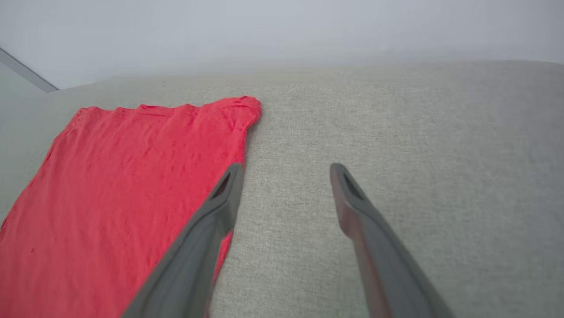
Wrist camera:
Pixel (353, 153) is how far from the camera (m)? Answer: Roughly 0.23 m.
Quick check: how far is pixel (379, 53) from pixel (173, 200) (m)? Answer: Roughly 0.45 m.
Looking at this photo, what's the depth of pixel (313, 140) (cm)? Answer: Roughly 25 cm.
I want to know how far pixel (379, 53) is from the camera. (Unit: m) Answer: Roughly 0.43 m.
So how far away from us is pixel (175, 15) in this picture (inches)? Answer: Roughly 17 in.
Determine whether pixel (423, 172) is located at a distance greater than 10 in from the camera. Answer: No.
